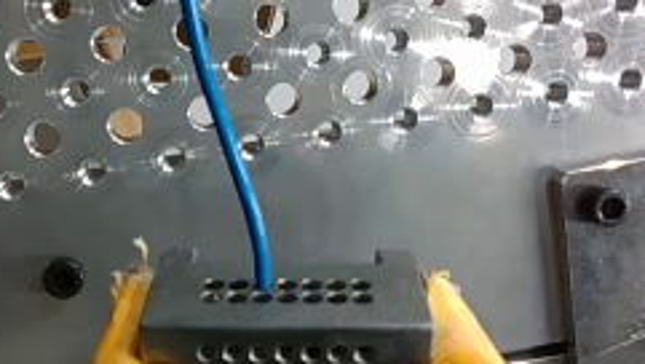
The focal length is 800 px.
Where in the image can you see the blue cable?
(212, 78)

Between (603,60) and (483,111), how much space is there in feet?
0.111

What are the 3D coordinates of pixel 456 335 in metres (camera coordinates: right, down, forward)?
(0.019, 0.022, 0.119)

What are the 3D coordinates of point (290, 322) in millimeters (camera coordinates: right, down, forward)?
(-4, 19, 111)

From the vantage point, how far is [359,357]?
11.3 centimetres

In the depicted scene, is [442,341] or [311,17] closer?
[442,341]

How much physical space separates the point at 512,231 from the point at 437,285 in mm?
90

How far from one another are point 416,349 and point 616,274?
128 millimetres

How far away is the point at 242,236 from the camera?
20.6 centimetres

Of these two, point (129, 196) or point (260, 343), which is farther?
point (129, 196)

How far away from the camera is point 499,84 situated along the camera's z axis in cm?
21.1

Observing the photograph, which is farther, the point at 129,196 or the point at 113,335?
the point at 129,196

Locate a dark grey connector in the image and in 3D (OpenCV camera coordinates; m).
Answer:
(285,314), at (-0.005, 0.019, 0.113)

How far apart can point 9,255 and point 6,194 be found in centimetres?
1.6

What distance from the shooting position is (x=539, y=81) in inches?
8.37

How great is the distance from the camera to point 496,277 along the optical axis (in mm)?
220

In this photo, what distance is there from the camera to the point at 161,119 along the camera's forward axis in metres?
0.197

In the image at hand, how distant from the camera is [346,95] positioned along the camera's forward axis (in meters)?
0.205

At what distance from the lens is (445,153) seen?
21.2cm
